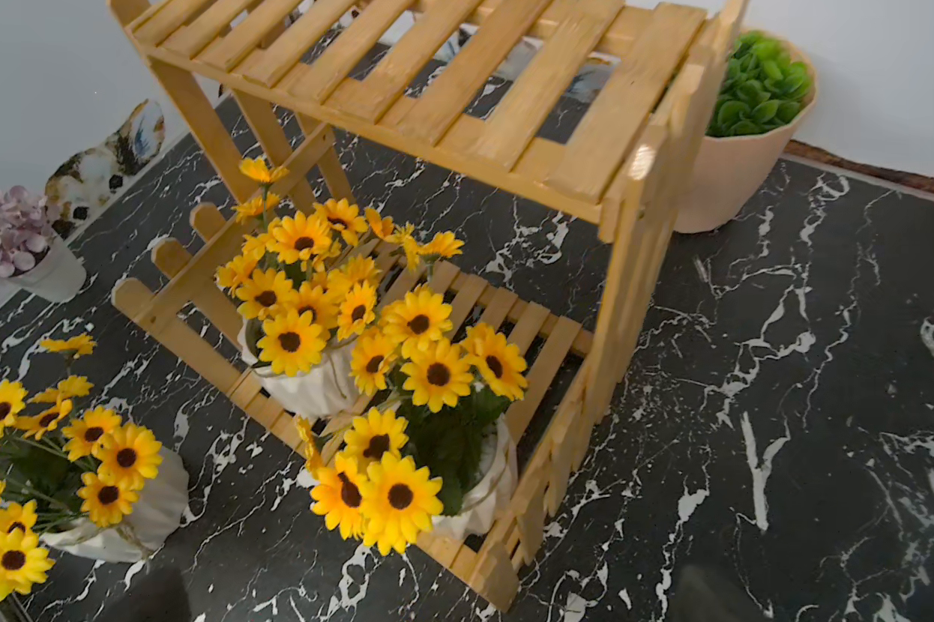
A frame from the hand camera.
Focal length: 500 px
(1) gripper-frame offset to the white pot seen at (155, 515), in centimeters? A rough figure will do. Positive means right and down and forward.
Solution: [-22, 23, 22]
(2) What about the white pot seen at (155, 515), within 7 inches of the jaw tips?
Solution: No
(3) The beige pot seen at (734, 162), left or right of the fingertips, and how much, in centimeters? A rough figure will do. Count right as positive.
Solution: 23
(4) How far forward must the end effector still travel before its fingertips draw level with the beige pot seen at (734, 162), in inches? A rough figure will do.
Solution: 13
